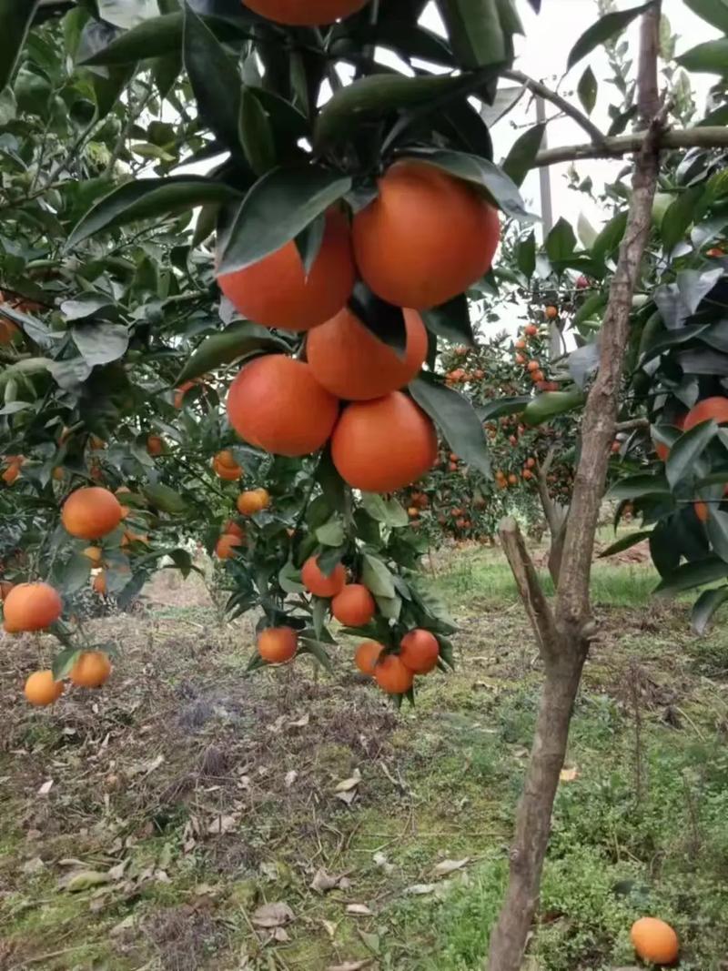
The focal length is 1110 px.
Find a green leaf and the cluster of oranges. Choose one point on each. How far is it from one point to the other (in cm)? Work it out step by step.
Green leaf: pixel (149, 203), depth ≈ 65.6 cm
Cluster of oranges: pixel (343, 341), depth ≈ 70.7 cm
Gap across the image ≈ 13.6 cm
Depth gap = 70.7 - 65.6 = 5.1 cm
Straight-line distance = √(gap across the image² + depth gap²) = √(13.6² + 5.1²) = 14.5 cm
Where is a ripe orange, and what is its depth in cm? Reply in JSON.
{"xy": [424, 236], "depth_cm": 61.3}
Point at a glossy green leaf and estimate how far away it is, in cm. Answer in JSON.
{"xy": [279, 212], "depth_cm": 59.6}
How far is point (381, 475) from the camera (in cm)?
77.1
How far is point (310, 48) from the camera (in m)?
0.66
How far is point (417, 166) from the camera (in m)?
0.64
